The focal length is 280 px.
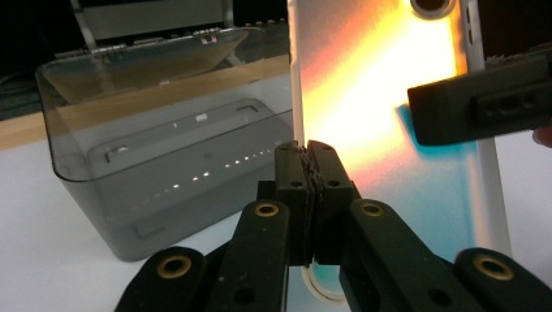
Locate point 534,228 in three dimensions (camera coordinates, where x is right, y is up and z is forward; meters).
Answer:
(0.249, -0.069, 0.270)

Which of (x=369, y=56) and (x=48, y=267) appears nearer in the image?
(x=369, y=56)

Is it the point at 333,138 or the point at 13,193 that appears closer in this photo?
the point at 333,138

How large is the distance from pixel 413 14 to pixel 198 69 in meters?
0.260

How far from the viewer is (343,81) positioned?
12.9 centimetres

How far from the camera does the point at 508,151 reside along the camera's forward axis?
1.157ft

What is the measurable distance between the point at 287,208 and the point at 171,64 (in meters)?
0.296

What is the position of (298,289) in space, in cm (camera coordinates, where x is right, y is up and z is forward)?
(1.7, -10.2, 21.6)

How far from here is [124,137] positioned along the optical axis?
0.328 meters

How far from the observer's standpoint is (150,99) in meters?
0.329

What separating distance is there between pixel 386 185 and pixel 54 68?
0.949 feet

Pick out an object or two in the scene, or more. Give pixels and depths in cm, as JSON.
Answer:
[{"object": "case", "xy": [383, 98], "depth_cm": 12.7}]

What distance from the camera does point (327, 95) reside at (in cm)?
12.7

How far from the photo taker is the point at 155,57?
301 mm

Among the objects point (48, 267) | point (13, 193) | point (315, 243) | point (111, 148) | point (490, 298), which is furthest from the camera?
point (111, 148)

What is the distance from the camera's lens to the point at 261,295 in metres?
0.047

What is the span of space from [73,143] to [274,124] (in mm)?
194

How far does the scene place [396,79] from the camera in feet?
0.425
